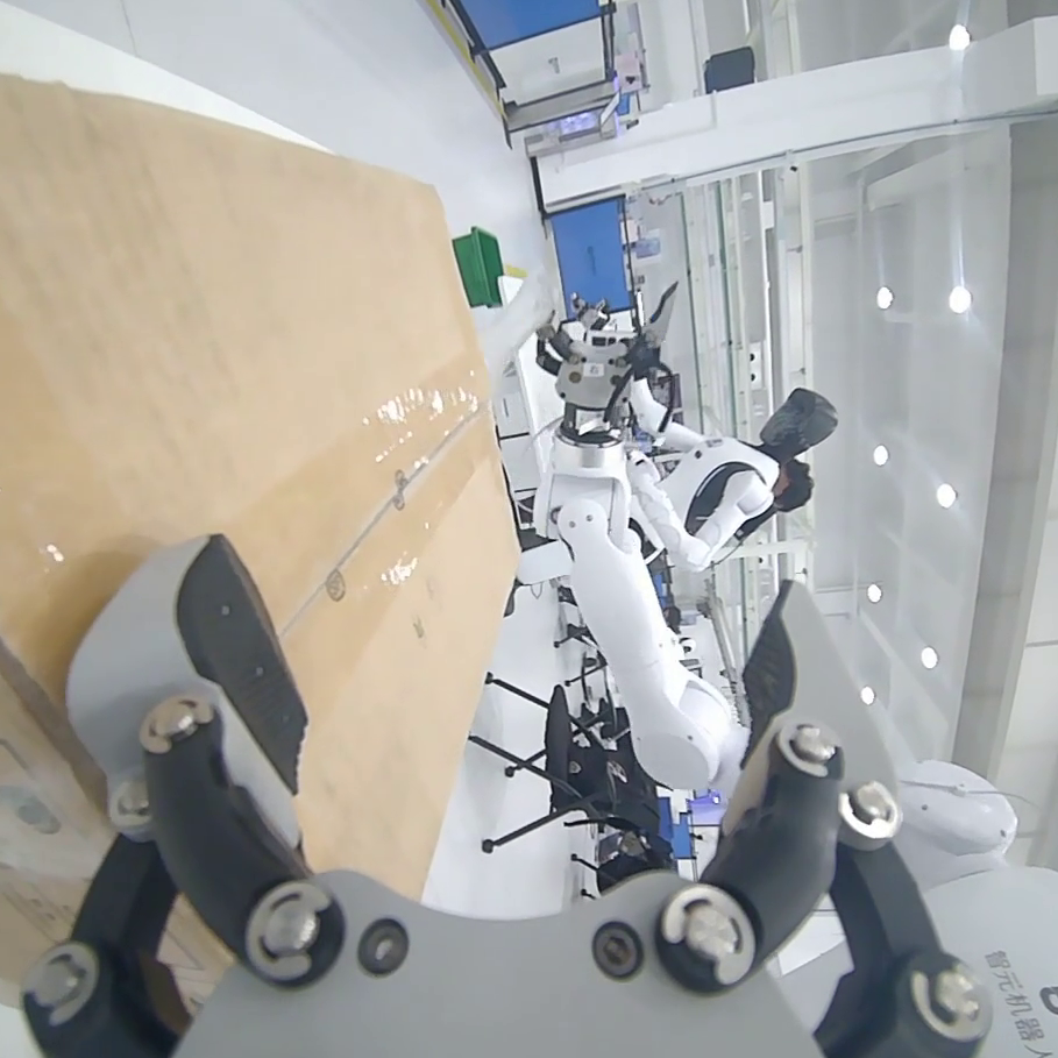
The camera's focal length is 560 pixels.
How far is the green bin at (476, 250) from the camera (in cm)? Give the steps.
Actual span ≈ 24.6 cm
Edge pixels: (472, 230), (488, 306)
Apparent span = √((488 − 472)² + (306 − 230)²) = 78 px
Depth = focal length × actual span ÷ apparent span = 560 × 24.6 ÷ 78 = 176.6 cm
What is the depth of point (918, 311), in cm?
485.1
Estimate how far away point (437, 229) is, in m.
0.295
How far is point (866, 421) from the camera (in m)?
5.678
